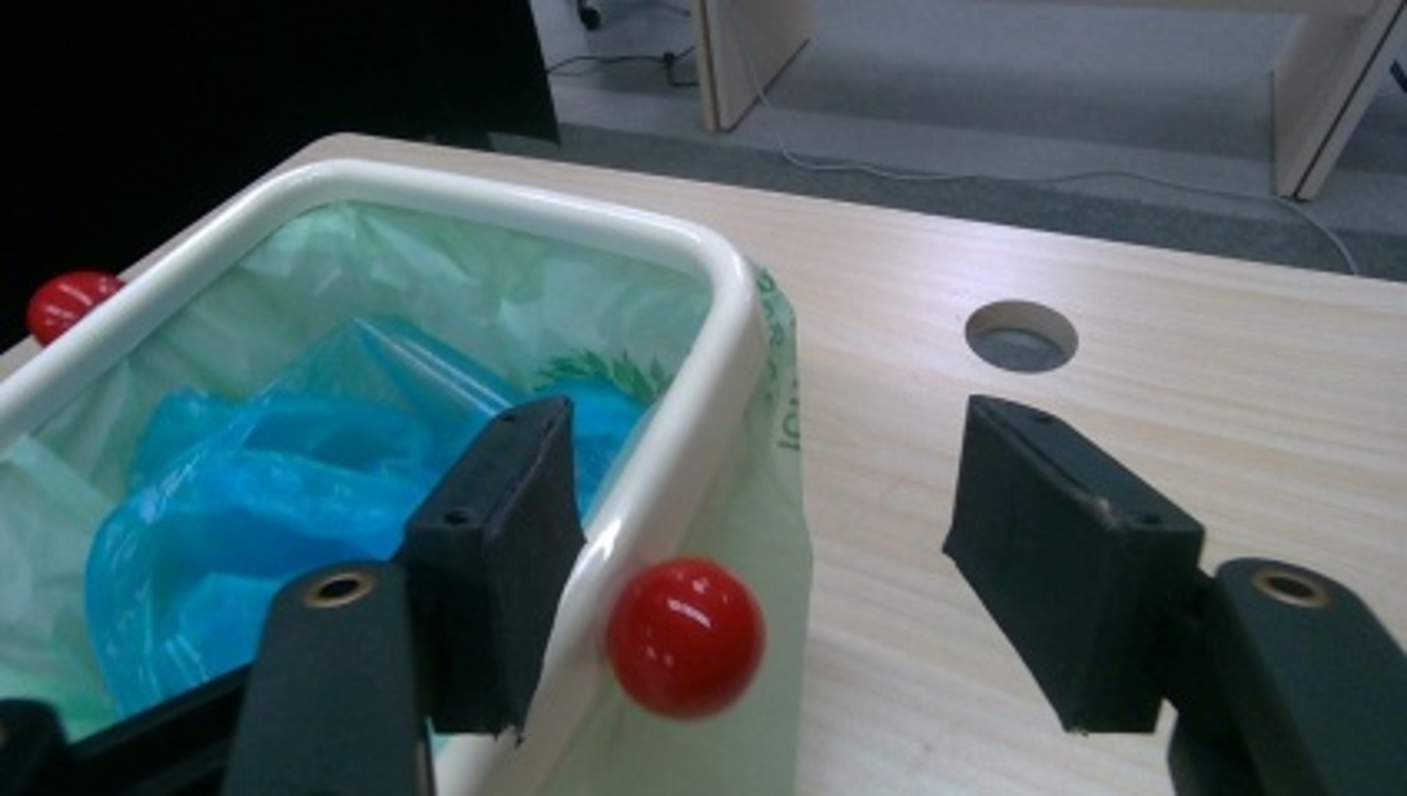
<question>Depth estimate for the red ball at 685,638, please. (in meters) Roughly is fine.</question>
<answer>0.11 metres</answer>
